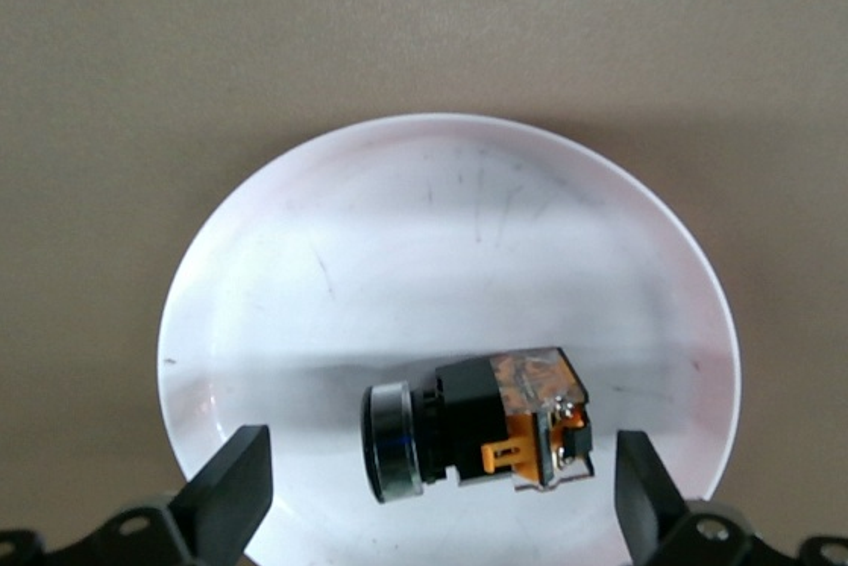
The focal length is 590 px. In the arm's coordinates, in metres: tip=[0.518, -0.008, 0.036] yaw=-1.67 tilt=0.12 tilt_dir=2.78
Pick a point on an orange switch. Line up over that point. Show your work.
Orange switch: pixel (477, 433)
Spot straight below the gripper: (450, 432)
Error right in the picture ≈ 0.008 m
Error up in the picture ≈ 0.001 m
Picture right, in the arm's axes = (cos(yaw), sin(yaw)) = (cos(-1.67), sin(-1.67)) = (-0.099, -0.995)
Picture up, in the arm's axes = (-sin(yaw), cos(yaw)) = (0.995, -0.099)
Move = error right × picture right + error up × picture up = 0.008 × (-0.099, -0.995) + 0.001 × (0.995, -0.099) = (0.000, -0.008) m
Goal = tip + move = (0.518, -0.008) + (0.000, -0.008) = (0.518, -0.016) m
Distance to move = √(0.000² + (-0.008)²) = 0.008 m
Lined up to begin with (within 0.02 m)? 0.008 < 0.02, so yes
